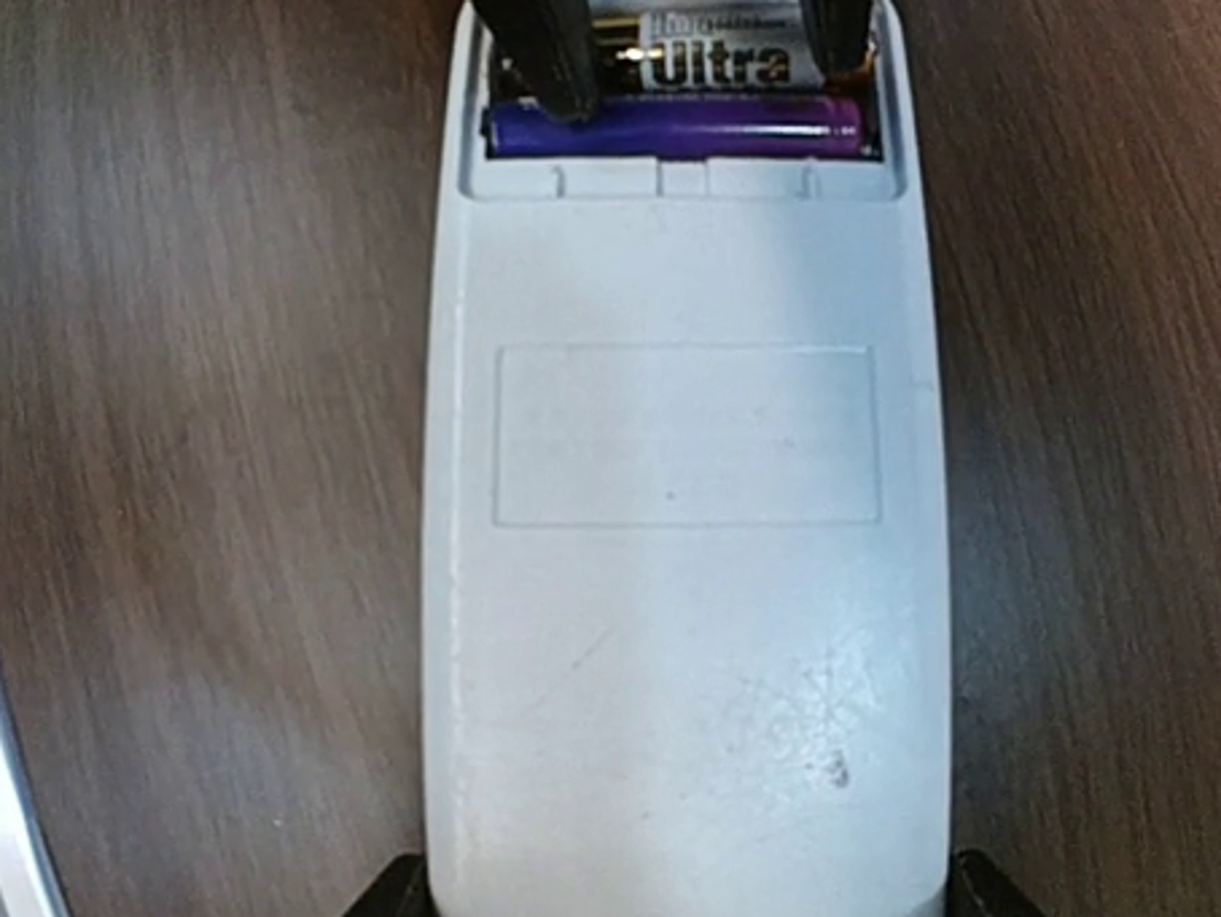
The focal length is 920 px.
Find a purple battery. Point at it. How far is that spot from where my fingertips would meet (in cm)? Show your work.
Where the fingertips would meet: at (690, 907), depth ≈ 9.2 cm
Purple battery: at (671, 127), depth ≈ 9.7 cm
Forward = object depth − fingertip depth = 9.7 − 9.2 = 0.5 cm
Right of the fingertips ≈ -0.2 cm
Down from the fingertips ≈ -8.6 cm
Straight-line distance = √(forward² + right² + down²) = √(0.5² + (-0.2)² + (-8.6)²) = 8.6 cm
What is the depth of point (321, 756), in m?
0.10
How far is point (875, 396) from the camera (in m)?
0.09
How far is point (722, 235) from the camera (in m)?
0.09
